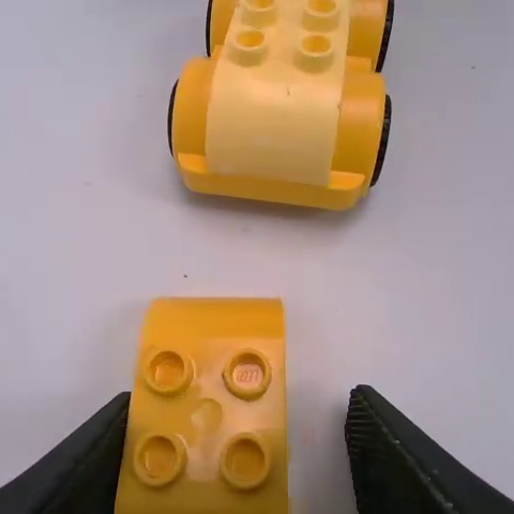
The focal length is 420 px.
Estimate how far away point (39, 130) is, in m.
0.15
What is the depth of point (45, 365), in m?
0.11
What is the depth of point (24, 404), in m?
0.11
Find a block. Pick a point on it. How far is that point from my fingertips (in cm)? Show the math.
Where the fingertips would meet: pixel (244, 412), depth ≈ 9.5 cm
Block: pixel (207, 429), depth ≈ 8.1 cm
Forward = object depth − fingertip depth = 8.1 − 9.5 = -1.4 cm
Right of the fingertips ≈ -0.7 cm
Down from the fingertips ≈ -0.2 cm
Straight-line distance = √(forward² + right² + down²) = √((-1.4)² + (-0.7)² + (-0.2)²) = 1.6 cm
